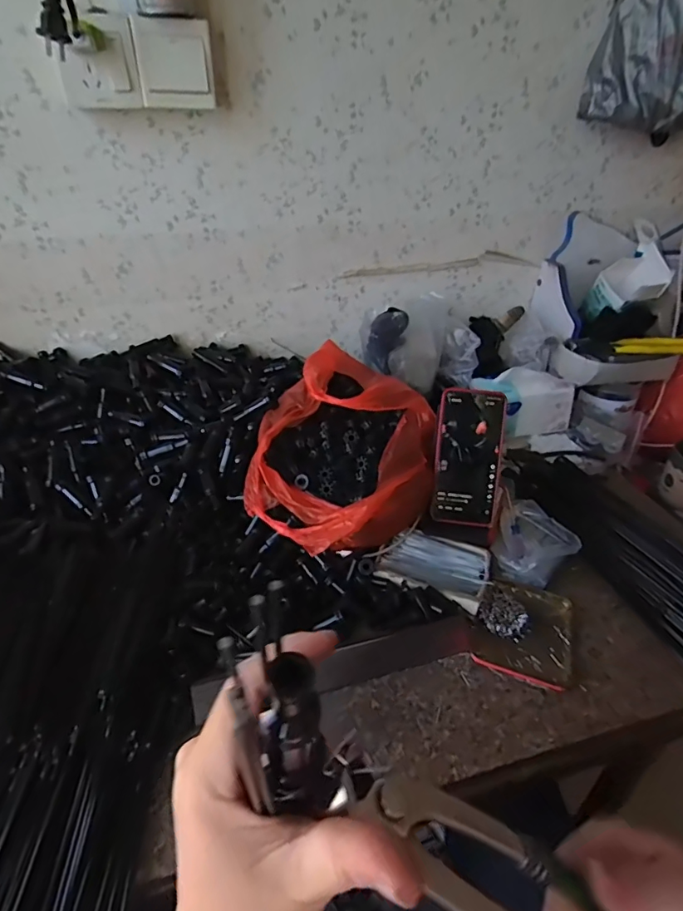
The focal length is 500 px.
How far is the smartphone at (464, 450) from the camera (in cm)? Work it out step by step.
Edges: (474, 389), (463, 526)
True span across the line of sight ≈ 16.8 cm
Span in the image = √((474 − 463)² + (526 − 389)²) = 137 px
Distance from the camera = focal length × true span / span in the image = 500 × 16.8 / 137 = 61.3 cm
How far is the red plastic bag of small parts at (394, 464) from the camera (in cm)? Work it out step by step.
Edges: (397, 379), (293, 541)
True span across the line of sight ≈ 24.2 cm
Span in the image = √((397 − 293)² + (541 − 379)²) = 193 px
Distance from the camera = focal length × true span / span in the image = 500 × 24.2 / 193 = 62.7 cm
